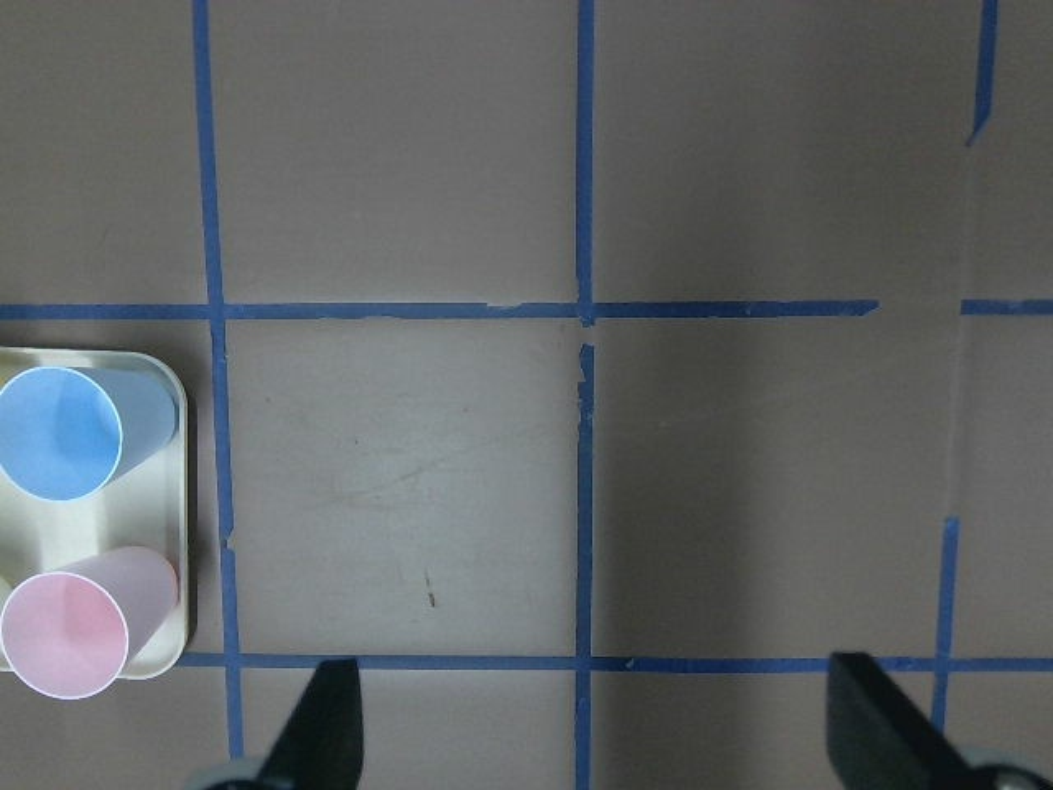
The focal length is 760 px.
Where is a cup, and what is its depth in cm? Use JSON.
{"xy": [78, 621], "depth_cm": 48.9}
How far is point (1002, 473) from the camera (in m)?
0.49
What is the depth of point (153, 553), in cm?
51.1
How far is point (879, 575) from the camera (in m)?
0.51
